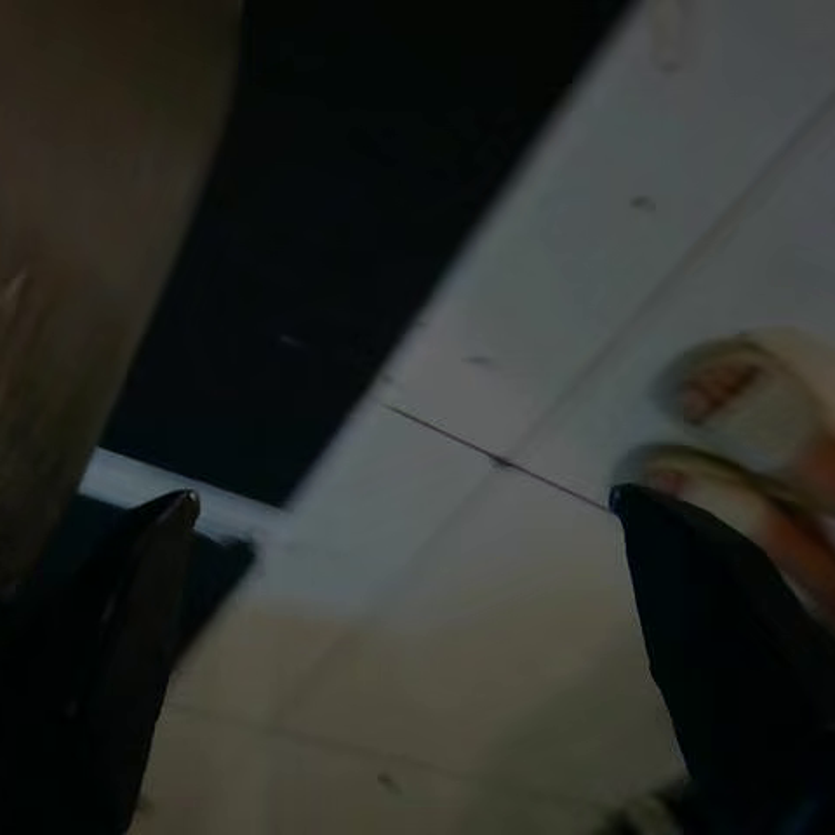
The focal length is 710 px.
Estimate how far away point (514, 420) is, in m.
0.785
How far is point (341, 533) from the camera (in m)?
0.863
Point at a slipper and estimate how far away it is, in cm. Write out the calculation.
Location: (776, 399)
Edges: (709, 444), (779, 360)
Span in pixels = sqrt((779 - 709)**2 + (444 - 360)**2) = 109 px
Actual span ~ 11.4 cm
Distance = focal length * actual span / span in pixels = 710 * 11.4 / 109 = 74.3 cm
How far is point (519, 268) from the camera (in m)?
0.686
